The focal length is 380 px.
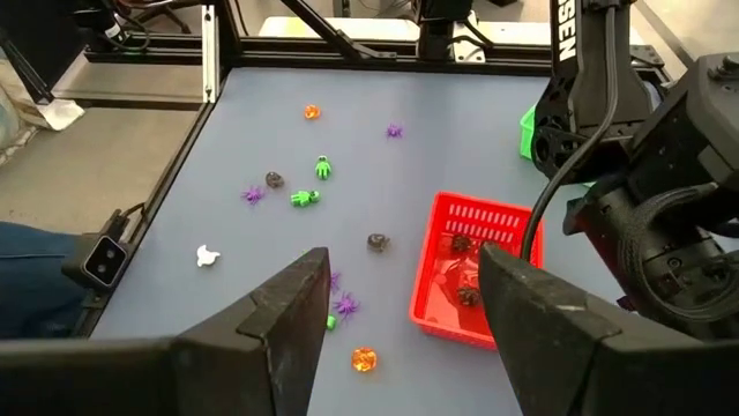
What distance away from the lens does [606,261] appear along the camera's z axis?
0.24 m

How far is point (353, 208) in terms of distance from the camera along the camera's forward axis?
1.555 ft

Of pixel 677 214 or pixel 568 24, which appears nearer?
pixel 677 214

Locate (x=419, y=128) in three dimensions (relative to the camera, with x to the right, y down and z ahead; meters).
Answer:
(0.079, -0.116, 0.562)

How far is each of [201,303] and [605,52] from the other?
0.42 meters

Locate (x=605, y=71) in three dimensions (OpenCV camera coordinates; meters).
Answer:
(0.161, -0.091, 0.251)

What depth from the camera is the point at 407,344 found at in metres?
0.37

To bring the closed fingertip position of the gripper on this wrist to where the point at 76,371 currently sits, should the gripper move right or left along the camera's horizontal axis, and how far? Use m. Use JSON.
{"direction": "left", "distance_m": 0.038}

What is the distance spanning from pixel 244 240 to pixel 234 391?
420mm

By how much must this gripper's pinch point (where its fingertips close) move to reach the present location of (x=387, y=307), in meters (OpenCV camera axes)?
(0.011, 0.088, 0.284)

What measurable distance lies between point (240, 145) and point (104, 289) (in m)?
0.25

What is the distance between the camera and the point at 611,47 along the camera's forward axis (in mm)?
248

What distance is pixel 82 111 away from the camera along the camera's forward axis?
1.85m

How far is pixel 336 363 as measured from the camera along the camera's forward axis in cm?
35.9

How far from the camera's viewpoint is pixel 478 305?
38.7 centimetres

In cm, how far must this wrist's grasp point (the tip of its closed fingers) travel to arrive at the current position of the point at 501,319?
3.0

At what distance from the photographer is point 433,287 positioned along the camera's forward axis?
402mm

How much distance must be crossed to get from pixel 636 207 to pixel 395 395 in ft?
0.82

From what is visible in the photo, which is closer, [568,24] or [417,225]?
[568,24]

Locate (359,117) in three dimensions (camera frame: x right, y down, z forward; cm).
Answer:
(-1.2, -13.8, 58.1)

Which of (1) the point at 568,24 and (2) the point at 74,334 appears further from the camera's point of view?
(2) the point at 74,334

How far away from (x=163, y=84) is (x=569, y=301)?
2.25 meters

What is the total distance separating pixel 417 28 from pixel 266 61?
29.9cm

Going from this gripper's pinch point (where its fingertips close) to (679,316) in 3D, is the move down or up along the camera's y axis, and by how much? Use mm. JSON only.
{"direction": "down", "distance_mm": 40}

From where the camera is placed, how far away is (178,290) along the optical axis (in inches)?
16.10

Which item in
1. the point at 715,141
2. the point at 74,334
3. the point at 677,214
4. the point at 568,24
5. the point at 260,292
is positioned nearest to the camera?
the point at 260,292

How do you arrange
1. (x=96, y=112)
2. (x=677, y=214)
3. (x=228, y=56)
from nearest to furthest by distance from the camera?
(x=677, y=214)
(x=228, y=56)
(x=96, y=112)
